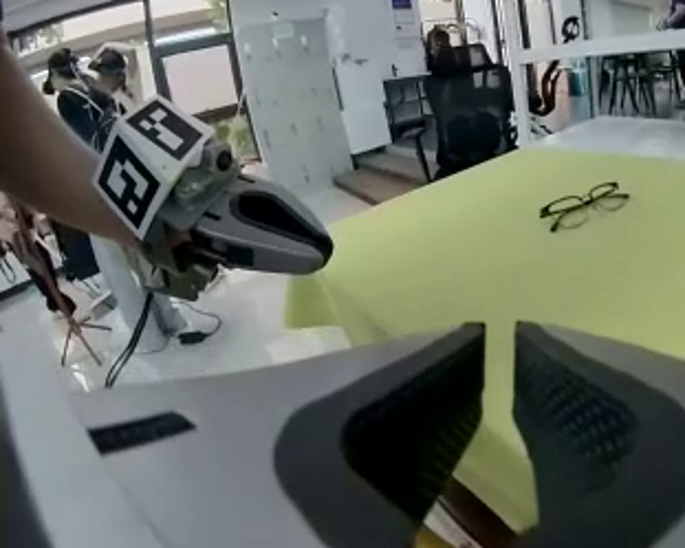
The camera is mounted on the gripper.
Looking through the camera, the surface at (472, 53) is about 151.3 cm away.
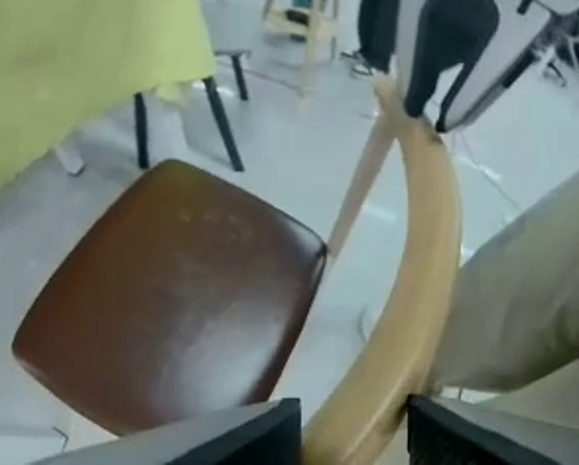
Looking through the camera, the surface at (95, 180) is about 104.3 cm away.
